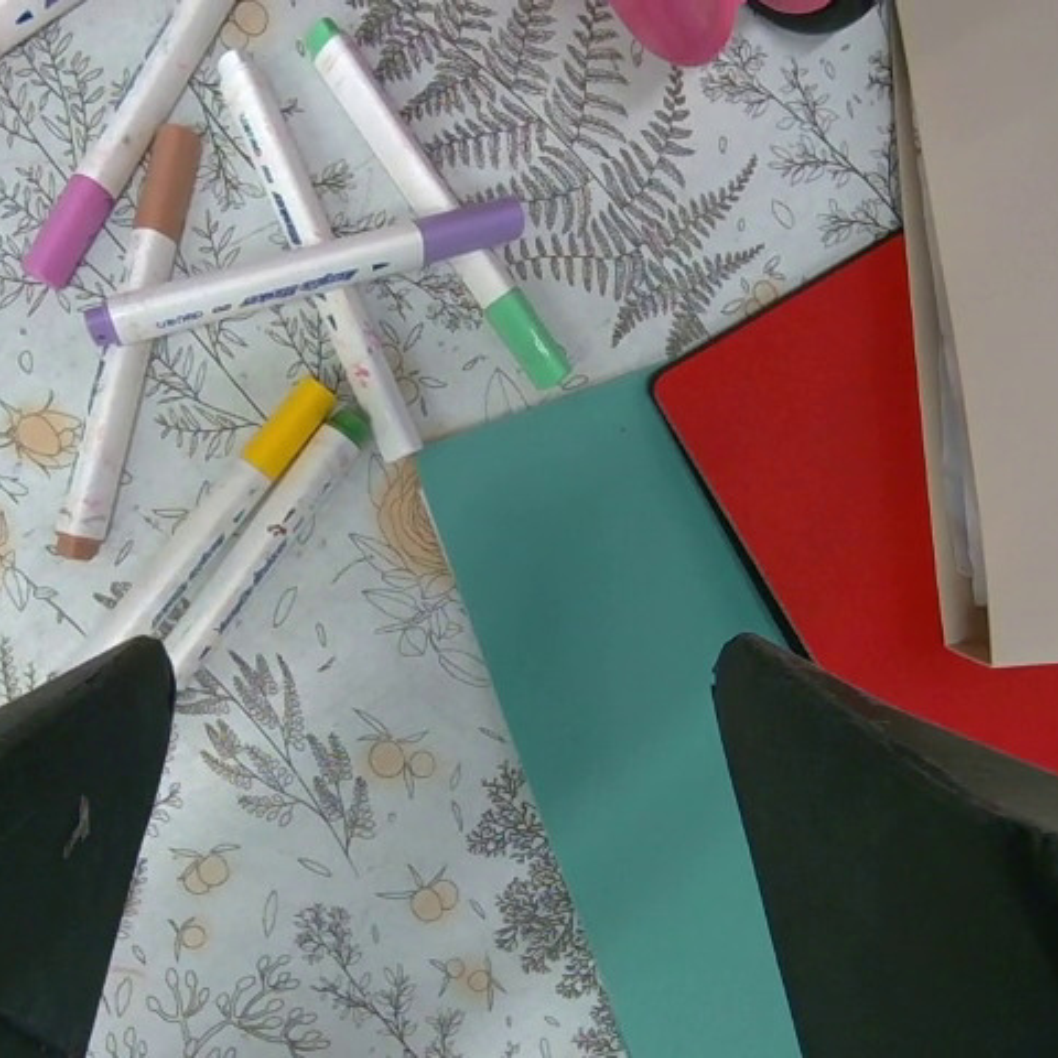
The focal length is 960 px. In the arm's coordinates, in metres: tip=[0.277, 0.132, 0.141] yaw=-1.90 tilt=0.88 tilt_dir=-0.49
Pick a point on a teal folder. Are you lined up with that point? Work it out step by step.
Teal folder: at (605, 578)
Spot straight below the gripper: (362, 596)
Gap right in the image ≈ 0.074 m
Gap up in the image ≈ 0.005 m
Image right, in the arm's axes = (cos(yaw), sin(yaw)) = (cos(-1.90), sin(-1.90)) = (-0.323, -0.946)
Image up, in the arm's axes = (-sin(yaw), cos(yaw)) = (0.946, -0.323)
Move = gap right * image right + gap up * image up = 0.074 * (-0.323, -0.946) + 0.005 * (0.946, -0.323) = (-0.019, -0.072) m
Goal = tip + move = (0.277, 0.132) + (-0.019, -0.072) = (0.258, 0.060) m
Distance to move = sqrt((-0.019)^2 + (-0.072)^2) = 0.074 m
Lined up (within 0.02 m)? 0.074 >= 0.02, so no
